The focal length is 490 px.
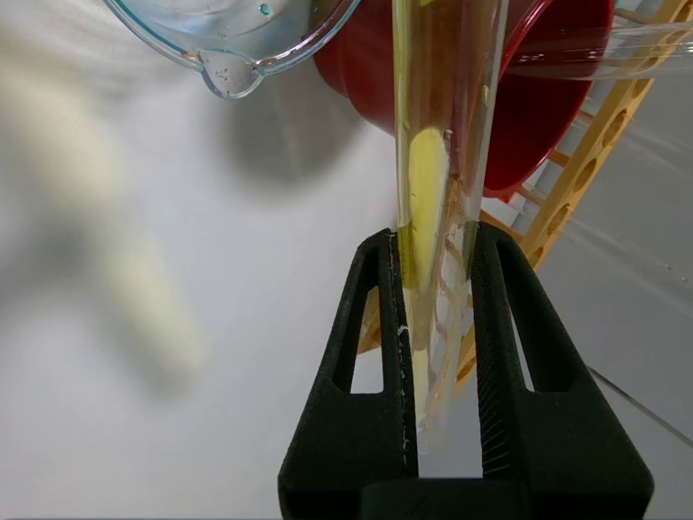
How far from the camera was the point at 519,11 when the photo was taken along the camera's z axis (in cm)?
13.2

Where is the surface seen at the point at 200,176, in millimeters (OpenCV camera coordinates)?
(-57, -33, 199)

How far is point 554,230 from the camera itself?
28.6cm

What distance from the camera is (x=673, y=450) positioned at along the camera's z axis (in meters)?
0.42

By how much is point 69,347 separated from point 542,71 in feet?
0.70

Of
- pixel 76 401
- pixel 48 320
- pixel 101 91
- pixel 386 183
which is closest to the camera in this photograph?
pixel 101 91

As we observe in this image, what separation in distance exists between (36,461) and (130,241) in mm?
111

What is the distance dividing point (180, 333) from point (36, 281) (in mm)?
75

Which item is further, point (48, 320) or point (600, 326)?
point (600, 326)

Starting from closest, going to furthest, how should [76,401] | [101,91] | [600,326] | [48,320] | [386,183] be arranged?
[101,91]
[48,320]
[76,401]
[386,183]
[600,326]

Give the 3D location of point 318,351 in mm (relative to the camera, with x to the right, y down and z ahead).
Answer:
(-19, 66, 356)

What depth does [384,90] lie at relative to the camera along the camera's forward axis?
173 mm

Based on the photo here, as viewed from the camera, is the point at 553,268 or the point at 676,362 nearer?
the point at 676,362

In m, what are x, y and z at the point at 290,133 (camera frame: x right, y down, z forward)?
(-0.024, -0.056, 0.220)

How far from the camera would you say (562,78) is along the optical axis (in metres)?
0.19

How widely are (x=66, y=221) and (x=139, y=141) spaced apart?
1.41 inches

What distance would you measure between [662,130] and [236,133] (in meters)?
0.40

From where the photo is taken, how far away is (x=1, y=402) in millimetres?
192

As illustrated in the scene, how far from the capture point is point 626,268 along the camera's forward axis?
17.08 inches

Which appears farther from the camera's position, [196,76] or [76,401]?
[76,401]

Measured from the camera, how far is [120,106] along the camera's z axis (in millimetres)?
162

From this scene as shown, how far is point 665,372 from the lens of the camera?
418mm

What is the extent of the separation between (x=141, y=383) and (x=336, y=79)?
0.549ft
